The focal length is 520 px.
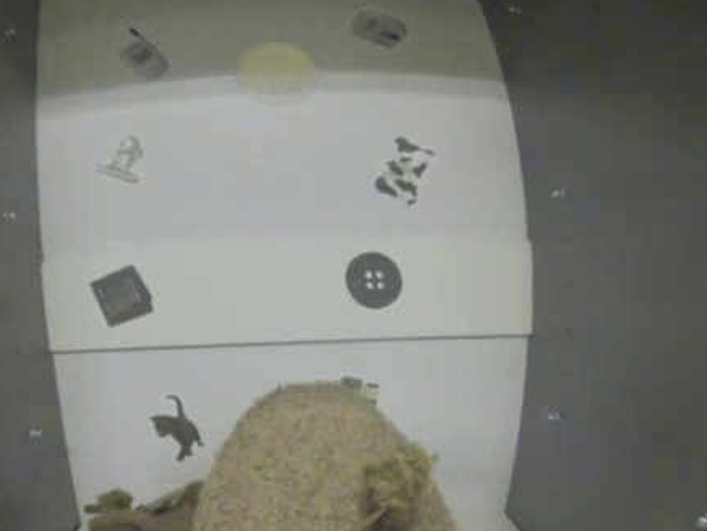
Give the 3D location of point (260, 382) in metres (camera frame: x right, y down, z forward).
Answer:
(-0.063, 0.092, 0.348)

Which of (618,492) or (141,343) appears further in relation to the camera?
(141,343)

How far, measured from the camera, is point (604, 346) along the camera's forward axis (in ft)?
0.948

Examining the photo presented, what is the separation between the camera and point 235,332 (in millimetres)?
347

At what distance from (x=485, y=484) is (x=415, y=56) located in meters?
0.386

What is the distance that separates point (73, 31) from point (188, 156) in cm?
17.4

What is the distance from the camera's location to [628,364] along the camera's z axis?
0.263 metres

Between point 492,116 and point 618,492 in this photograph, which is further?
point 492,116

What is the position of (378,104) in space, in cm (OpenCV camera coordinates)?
(2.6, -14.0, 38.2)

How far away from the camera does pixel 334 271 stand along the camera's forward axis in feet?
1.191

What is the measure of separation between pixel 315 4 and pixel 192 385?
36.4cm

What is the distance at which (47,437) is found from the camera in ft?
0.965

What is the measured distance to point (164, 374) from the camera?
33.7 cm

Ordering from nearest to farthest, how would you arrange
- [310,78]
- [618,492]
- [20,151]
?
[618,492], [20,151], [310,78]

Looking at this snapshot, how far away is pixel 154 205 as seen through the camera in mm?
347

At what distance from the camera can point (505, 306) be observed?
38.0 cm

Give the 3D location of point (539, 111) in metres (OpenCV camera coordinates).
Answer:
(0.142, -0.133, 0.350)

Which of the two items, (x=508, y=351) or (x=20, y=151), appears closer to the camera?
(x=20, y=151)

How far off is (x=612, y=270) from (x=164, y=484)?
349mm

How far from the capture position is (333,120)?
375 mm

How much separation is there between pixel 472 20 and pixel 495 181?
17.3 centimetres

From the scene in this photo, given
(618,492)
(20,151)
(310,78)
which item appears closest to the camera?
(618,492)

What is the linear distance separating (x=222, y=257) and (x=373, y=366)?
135mm
